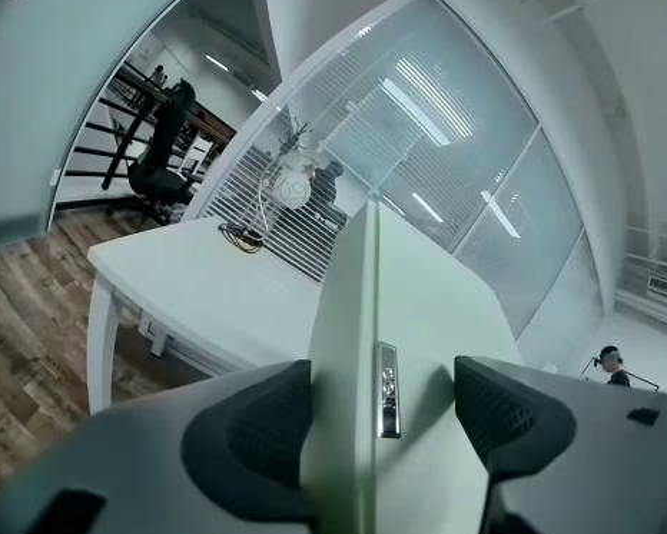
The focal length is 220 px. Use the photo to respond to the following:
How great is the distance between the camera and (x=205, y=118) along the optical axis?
3.723 meters

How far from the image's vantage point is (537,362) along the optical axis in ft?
4.445

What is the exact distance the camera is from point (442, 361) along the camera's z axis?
3.52 inches

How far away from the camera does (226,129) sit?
3.734 m

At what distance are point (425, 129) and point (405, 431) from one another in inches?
42.57

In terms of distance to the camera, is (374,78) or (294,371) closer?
(294,371)

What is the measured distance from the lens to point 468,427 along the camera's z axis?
0.212 ft

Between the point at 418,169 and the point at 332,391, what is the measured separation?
0.998m

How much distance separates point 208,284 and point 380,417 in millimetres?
496

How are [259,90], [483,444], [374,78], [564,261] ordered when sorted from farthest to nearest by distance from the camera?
[259,90] → [564,261] → [374,78] → [483,444]

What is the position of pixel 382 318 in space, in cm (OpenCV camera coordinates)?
(2.0, 2.2, 8.7)

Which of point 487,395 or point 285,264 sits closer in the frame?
point 487,395

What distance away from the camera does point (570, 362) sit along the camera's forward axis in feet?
4.949

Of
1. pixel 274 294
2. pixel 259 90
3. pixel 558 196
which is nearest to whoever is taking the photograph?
pixel 274 294

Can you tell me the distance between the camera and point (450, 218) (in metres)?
0.938

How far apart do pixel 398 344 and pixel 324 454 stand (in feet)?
0.168

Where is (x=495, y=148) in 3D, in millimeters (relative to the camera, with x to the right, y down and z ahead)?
(834, -644, 841)

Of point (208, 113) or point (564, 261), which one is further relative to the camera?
point (208, 113)

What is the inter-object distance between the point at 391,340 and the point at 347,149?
0.901m

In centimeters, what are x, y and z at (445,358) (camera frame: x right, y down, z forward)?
(5.2, 4.6, 9.1)

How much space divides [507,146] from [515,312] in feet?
3.661

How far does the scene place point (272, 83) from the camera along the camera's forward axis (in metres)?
3.122

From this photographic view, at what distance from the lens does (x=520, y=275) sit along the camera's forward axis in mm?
1069
